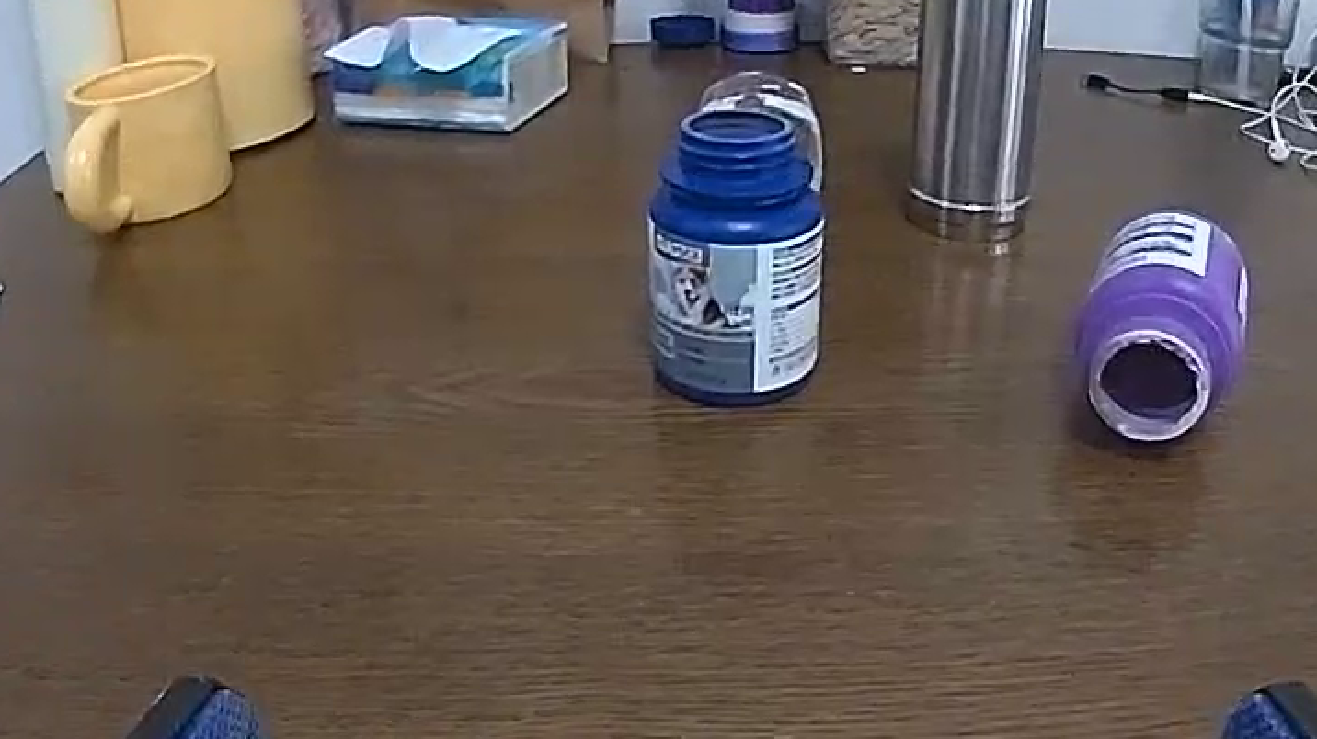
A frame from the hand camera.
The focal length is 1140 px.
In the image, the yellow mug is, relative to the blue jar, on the left.
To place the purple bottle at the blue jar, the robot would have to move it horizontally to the left in the image.
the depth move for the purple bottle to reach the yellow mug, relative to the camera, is farther
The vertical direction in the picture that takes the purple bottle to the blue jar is up.
